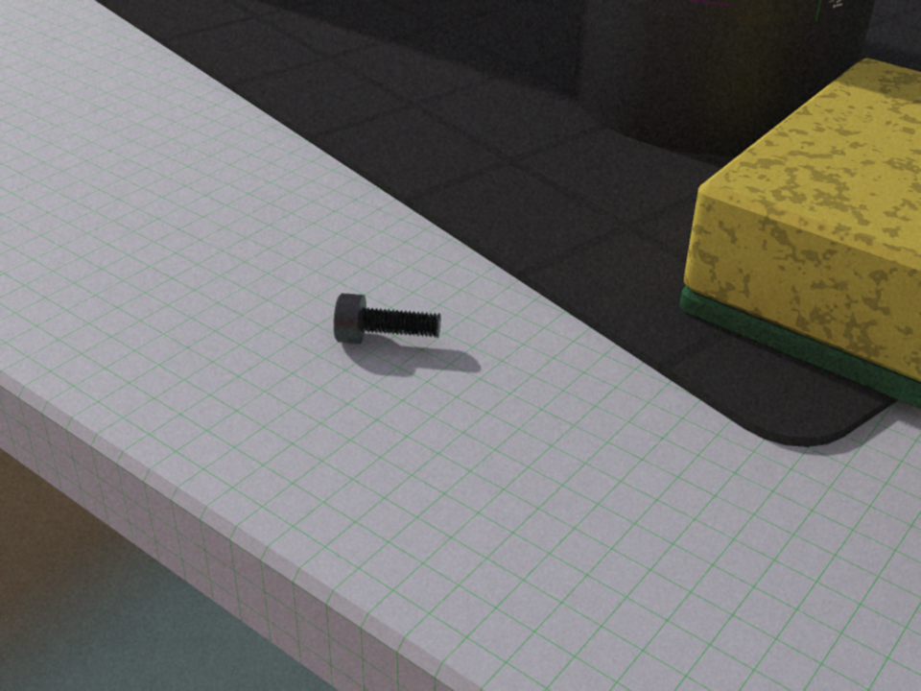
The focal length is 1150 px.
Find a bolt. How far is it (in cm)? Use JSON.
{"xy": [379, 321], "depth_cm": 25.9}
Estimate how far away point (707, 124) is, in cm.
33.2
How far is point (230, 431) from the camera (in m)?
0.24
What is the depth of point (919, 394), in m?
0.24
